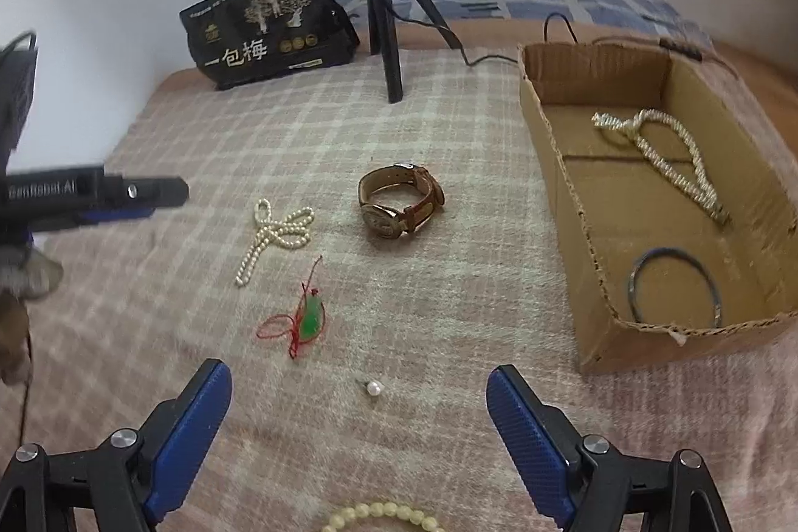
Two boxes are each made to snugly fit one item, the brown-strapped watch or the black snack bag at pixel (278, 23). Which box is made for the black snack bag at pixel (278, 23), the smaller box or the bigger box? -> The bigger box.
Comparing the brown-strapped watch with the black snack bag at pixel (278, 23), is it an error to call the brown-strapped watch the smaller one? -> No.
